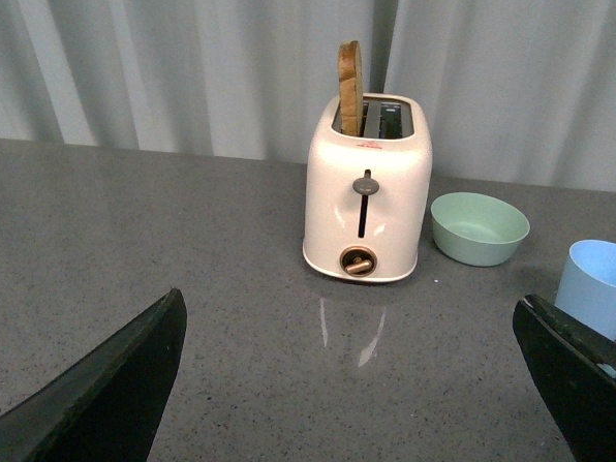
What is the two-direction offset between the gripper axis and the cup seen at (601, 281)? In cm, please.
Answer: The in-plane displacement from the gripper axis to the cup seen at (601, 281) amounts to 25.1 centimetres to the right and 16.0 centimetres down.
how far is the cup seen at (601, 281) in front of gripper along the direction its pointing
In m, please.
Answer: Projected onto the approach axis, the distance from the fingertips to the cup seen at (601, 281) comes to 0.210 metres.
